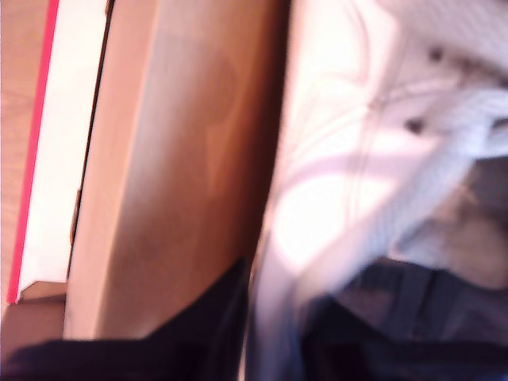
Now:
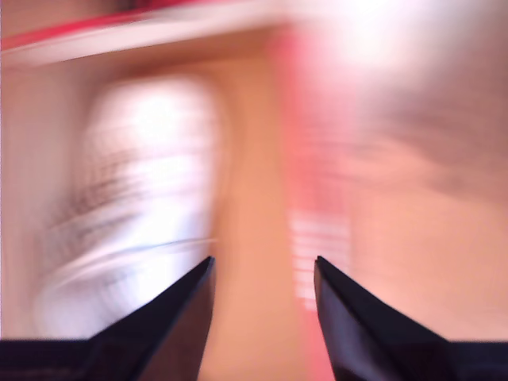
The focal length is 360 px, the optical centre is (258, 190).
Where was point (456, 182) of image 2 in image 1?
out of view
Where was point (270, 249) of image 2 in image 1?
out of view
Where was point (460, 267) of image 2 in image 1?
out of view
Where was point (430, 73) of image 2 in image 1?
out of view
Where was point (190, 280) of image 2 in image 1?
on the gripper
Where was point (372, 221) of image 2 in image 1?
out of view
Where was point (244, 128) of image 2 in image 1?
out of view
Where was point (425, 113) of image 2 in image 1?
out of view
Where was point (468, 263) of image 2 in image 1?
out of view
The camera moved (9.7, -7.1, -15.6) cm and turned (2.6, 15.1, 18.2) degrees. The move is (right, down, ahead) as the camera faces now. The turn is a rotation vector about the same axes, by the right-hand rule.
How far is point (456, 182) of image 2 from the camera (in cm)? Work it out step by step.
Match in image 1: out of view, so can't triangulate
Depth ≈ 28.3 cm
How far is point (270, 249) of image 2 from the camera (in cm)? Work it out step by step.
Match in image 1: out of view, so can't triangulate
Depth ≈ 32.5 cm
